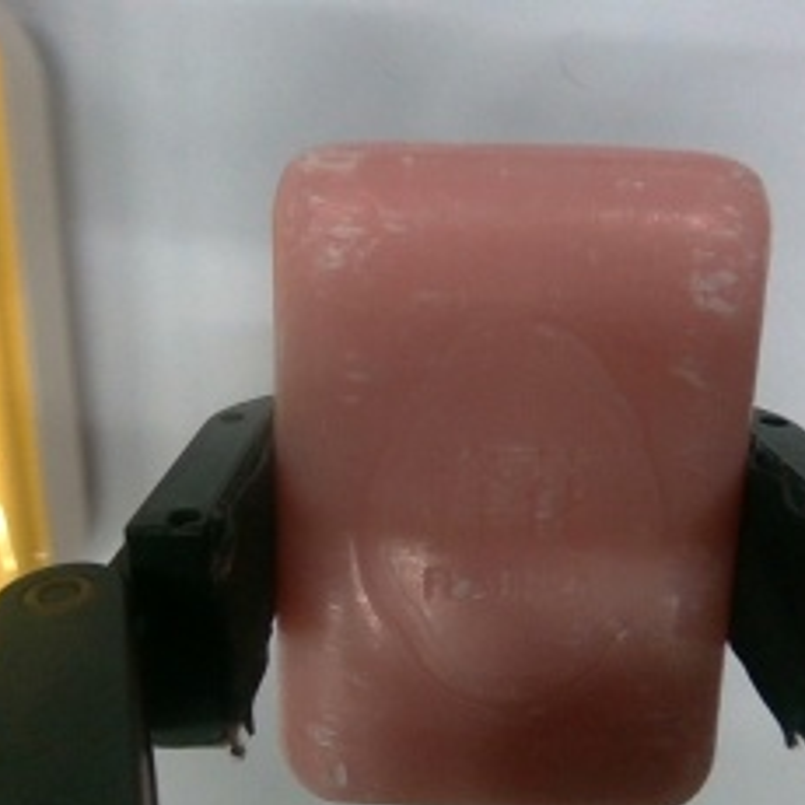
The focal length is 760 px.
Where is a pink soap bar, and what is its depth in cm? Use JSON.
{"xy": [523, 285], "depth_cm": 7.0}
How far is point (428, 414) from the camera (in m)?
0.073
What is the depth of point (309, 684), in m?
0.082
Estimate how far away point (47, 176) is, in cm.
15.3
